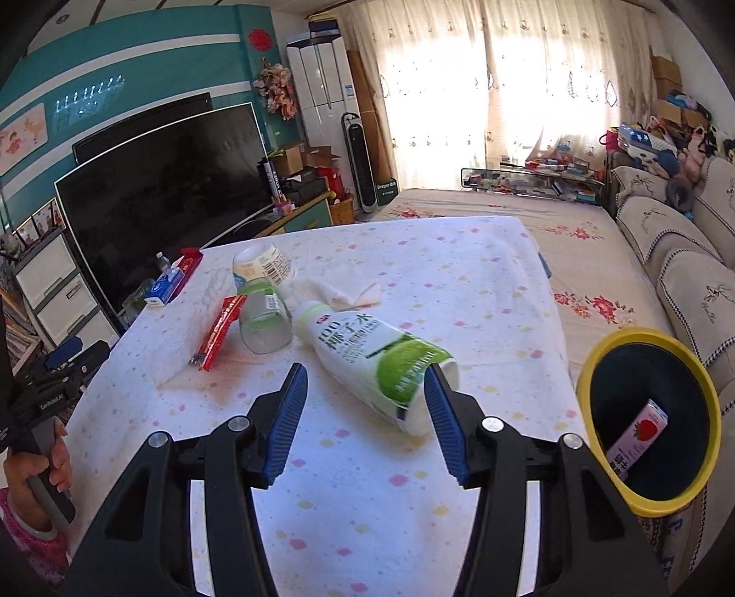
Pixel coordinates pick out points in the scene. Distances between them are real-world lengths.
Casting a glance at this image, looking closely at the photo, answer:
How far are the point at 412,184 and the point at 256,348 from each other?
9.027 feet

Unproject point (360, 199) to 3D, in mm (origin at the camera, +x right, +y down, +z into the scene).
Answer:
(-40, -894, 2400)

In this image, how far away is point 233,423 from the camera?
0.07 metres

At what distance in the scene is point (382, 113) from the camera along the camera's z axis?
232.5 cm

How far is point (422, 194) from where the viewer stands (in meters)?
2.22

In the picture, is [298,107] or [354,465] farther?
[298,107]

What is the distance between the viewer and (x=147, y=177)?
3.670 ft

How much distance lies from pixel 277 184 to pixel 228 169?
1.286 ft

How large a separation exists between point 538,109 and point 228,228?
270.0 centimetres

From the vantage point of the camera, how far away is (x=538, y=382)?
0.18 m

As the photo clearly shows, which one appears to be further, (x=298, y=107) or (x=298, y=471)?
(x=298, y=107)

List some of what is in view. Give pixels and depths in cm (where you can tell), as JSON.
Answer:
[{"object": "red wrapper", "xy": [218, 331], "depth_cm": 21.6}, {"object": "clear plastic cup", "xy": [264, 322]}, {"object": "white tub", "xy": [262, 267], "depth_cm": 32.7}, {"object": "counter", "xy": [414, 505], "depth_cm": 13.5}, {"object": "small strawberry carton", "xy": [636, 436]}, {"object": "crumpled tissue", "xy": [340, 292]}]

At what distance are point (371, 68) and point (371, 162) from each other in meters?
1.03

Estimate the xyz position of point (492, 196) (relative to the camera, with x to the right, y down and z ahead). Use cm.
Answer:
(100.1, -81.7, 195.5)

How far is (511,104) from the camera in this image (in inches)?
70.19

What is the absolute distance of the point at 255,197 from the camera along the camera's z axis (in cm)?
185.9

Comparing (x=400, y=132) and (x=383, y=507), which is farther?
(x=400, y=132)

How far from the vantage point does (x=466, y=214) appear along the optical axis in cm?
172.9
